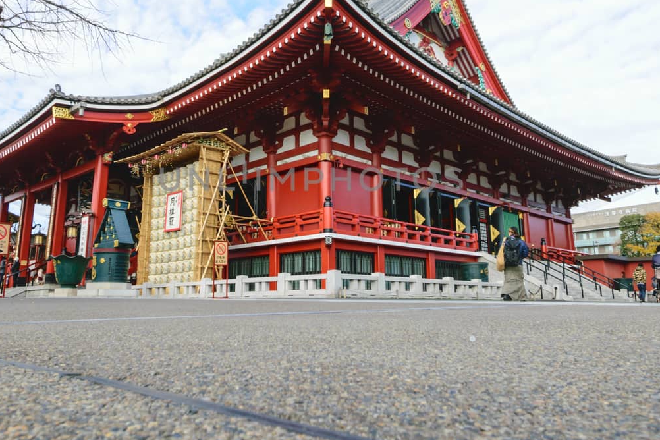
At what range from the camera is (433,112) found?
40.2ft

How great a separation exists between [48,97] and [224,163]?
17.0ft

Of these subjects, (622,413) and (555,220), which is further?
(555,220)

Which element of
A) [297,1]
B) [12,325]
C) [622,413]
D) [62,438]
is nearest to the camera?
[62,438]

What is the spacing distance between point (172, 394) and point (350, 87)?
407 inches

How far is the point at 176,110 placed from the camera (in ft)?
39.8

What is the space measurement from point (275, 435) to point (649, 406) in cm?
81

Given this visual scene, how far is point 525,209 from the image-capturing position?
58.5ft

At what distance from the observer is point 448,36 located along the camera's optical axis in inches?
661

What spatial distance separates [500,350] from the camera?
6.91ft

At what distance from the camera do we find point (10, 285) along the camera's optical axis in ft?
57.2

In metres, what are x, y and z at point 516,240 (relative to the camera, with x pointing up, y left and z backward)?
(-0.31, -3.18, -9.21)

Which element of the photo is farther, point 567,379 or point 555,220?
point 555,220

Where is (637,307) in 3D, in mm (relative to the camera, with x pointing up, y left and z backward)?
(-913, -3283, -5891)

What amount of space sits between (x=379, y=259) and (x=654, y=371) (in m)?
10.2

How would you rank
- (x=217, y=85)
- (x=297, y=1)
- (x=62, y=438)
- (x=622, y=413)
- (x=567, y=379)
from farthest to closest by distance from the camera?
(x=217, y=85) > (x=297, y=1) > (x=567, y=379) > (x=622, y=413) > (x=62, y=438)

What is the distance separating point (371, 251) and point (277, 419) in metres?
10.7

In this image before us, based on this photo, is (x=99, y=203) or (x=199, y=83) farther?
(x=99, y=203)

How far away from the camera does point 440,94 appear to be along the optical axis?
37.1 feet

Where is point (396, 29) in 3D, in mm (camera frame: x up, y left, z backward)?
(5343, -1856, -14405)

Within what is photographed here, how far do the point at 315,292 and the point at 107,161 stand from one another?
7.23m

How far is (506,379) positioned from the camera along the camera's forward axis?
1.50 meters

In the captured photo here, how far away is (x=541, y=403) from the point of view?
122 centimetres
